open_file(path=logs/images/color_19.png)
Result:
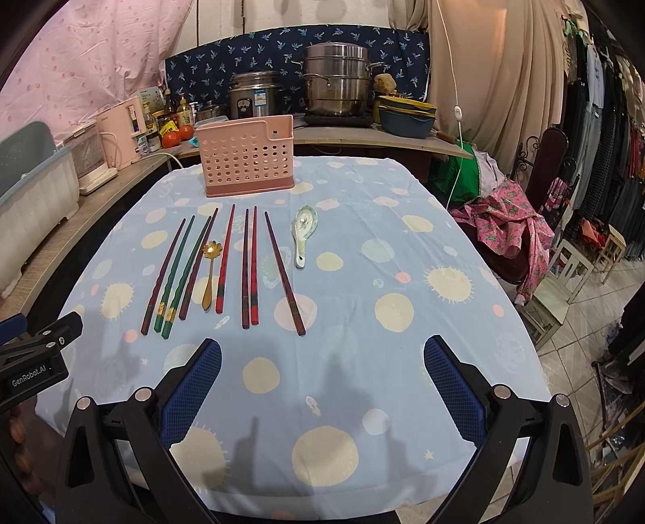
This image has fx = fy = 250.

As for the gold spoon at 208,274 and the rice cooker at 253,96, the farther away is the rice cooker.
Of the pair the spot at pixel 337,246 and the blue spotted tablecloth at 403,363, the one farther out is the spot at pixel 337,246.
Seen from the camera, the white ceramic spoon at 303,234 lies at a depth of 35.7cm.
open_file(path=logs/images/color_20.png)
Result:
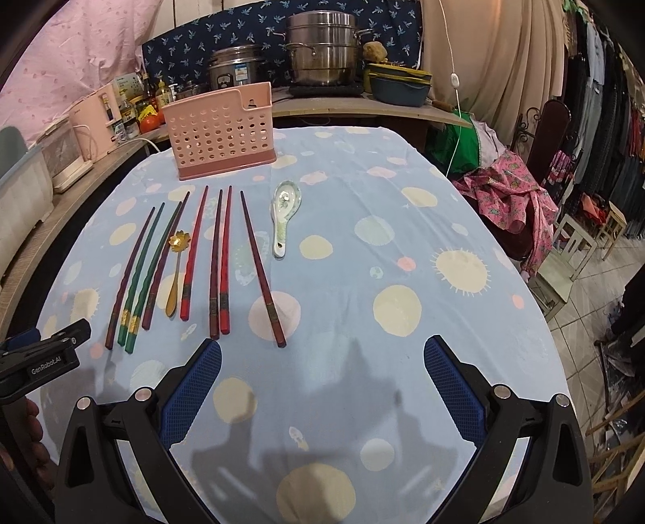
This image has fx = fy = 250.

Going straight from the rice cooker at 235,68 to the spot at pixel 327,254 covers 95.1cm.
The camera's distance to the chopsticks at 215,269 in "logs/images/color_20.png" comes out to 24.0cm.
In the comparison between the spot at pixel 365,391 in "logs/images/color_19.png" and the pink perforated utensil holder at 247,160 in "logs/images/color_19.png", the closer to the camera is the spot at pixel 365,391 in "logs/images/color_19.png".
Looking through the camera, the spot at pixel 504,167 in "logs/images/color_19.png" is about 101.2cm away.
